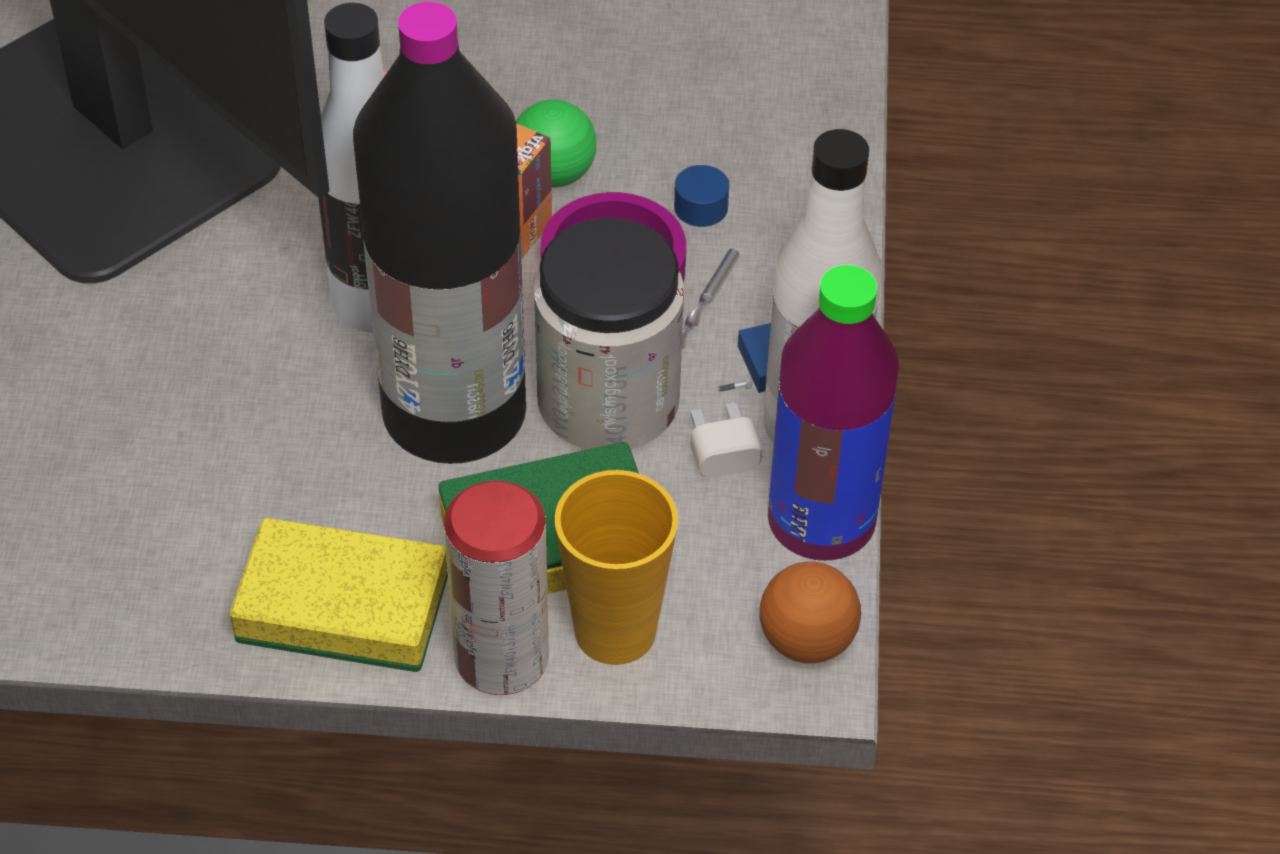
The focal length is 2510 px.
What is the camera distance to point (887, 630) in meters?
2.197

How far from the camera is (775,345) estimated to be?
145.4 cm

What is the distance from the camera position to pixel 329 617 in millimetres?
1396

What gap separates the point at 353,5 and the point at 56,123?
1.114 feet

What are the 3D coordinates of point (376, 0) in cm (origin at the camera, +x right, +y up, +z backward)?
(-18.4, 29.9, -176.0)

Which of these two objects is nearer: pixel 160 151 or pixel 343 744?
pixel 160 151

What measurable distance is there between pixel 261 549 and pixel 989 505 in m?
1.011

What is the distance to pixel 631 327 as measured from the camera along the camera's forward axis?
142.2 cm

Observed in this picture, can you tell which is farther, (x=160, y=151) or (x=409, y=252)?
(x=160, y=151)

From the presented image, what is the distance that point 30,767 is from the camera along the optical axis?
2098 mm

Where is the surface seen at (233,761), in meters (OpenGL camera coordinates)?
(-0.340, -0.280, -2.104)

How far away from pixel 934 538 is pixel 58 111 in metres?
0.931

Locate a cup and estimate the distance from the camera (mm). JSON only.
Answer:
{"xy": [616, 535], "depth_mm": 1399}

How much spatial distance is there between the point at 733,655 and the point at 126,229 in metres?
0.495

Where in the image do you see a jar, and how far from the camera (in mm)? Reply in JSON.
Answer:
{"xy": [608, 333], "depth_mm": 1426}

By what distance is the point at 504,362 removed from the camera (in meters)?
1.453

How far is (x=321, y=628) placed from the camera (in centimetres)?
139.2

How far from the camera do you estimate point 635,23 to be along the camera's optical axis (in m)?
1.749

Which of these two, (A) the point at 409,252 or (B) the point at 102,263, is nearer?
(A) the point at 409,252
